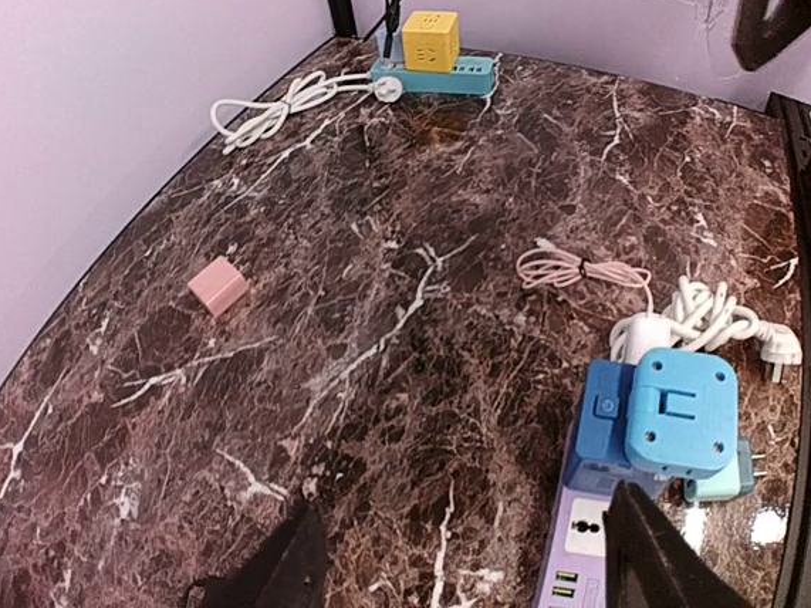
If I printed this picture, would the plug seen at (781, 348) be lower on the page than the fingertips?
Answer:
no
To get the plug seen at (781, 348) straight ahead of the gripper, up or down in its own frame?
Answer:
down
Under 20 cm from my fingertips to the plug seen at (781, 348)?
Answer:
no
